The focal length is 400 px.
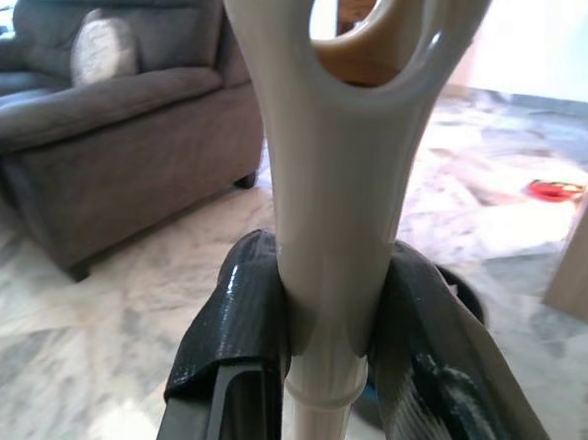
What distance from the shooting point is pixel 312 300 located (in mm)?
73

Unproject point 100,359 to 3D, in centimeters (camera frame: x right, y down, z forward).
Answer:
(-45.6, 32.9, 93.6)

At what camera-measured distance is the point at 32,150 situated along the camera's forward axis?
90.4cm

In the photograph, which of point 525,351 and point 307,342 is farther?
point 525,351

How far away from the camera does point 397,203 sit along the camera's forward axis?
0.076 m

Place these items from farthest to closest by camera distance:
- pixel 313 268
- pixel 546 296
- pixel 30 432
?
1. pixel 546 296
2. pixel 30 432
3. pixel 313 268

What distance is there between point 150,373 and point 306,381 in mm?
924

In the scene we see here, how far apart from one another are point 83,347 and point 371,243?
3.560 ft

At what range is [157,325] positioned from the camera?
1017 mm

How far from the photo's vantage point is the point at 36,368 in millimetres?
924

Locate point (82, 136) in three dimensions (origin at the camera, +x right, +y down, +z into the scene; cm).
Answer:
(-51.2, -20.2, 97.0)

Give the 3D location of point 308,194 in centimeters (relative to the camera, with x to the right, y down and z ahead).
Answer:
(0.2, -0.4, 6.2)

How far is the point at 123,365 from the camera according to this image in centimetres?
92.1

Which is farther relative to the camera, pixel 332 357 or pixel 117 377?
pixel 117 377

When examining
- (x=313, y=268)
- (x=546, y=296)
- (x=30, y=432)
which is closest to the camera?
(x=313, y=268)

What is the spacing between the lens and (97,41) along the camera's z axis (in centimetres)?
120.6

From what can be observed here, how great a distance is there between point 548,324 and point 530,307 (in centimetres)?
6.1

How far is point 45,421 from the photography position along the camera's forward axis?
825 mm

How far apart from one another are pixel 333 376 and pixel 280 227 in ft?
0.136

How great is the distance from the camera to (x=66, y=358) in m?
0.941

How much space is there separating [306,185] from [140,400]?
3.092 feet

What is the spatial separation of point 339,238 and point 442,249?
1.274 meters

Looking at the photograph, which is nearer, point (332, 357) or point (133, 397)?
point (332, 357)
